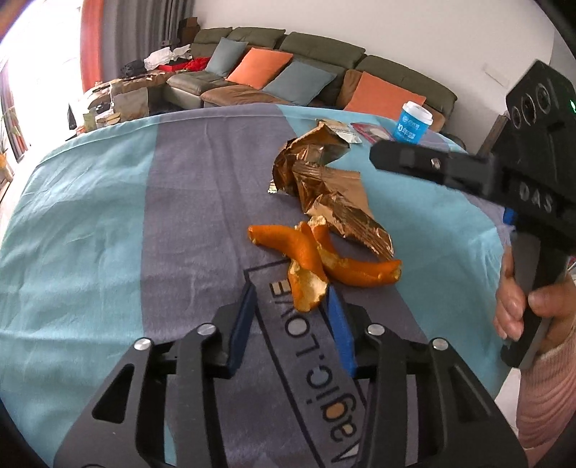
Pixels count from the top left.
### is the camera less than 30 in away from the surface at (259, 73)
No

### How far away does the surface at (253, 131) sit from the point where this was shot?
Approx. 9.1 in

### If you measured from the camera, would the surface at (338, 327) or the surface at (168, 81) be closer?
The surface at (338, 327)

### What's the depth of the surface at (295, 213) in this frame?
Approx. 6.6 in

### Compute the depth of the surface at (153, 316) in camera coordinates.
Approx. 3.6 in

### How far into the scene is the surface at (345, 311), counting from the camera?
Approx. 3.6 in

